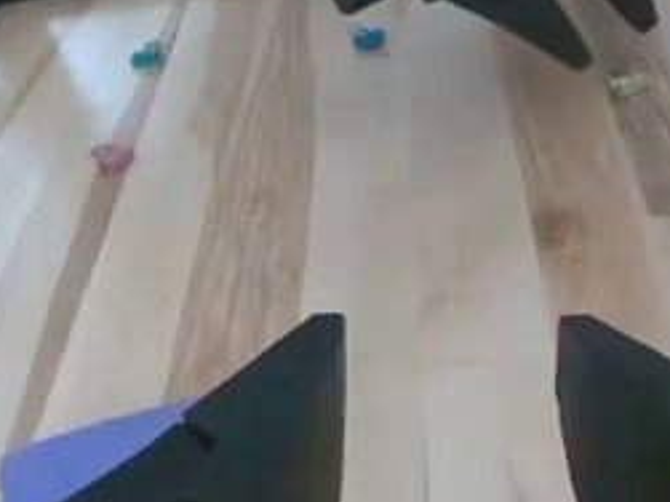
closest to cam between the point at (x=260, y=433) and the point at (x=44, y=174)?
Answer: the point at (x=260, y=433)
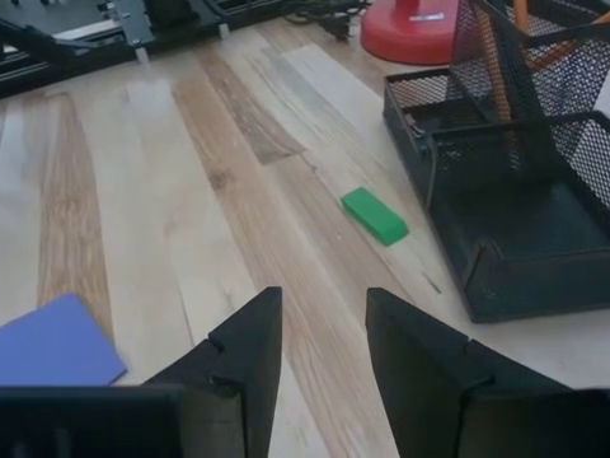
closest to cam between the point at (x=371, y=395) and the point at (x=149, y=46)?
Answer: the point at (x=371, y=395)
